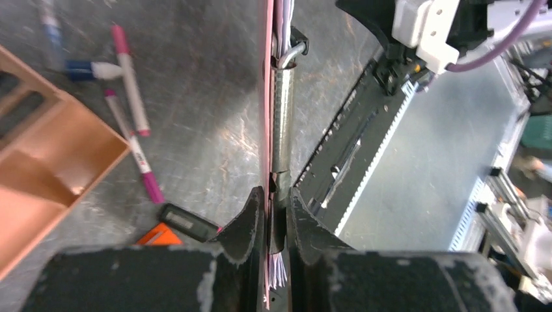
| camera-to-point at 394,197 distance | 56.5cm |
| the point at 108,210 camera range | 31.9cm |
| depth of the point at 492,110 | 76.0cm |
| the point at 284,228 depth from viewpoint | 9.0cm |
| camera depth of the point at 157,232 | 33.6cm |
